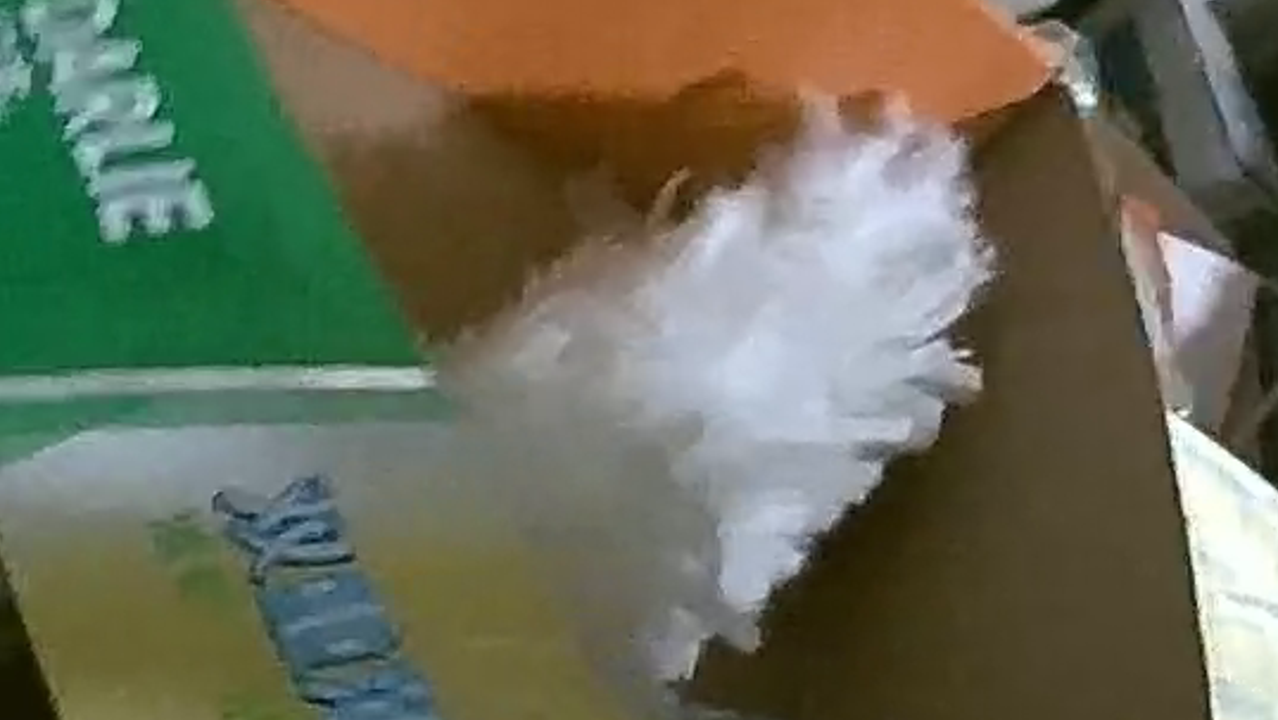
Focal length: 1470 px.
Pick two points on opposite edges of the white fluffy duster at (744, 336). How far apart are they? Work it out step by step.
True size ≈ 6.1 cm
Endpoints: (673, 214), (847, 512)
Apparent size = √((847 - 673)² + (512 - 214)²) = 345 px
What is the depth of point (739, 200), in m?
0.247
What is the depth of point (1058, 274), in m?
0.283
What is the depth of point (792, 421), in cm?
24.2
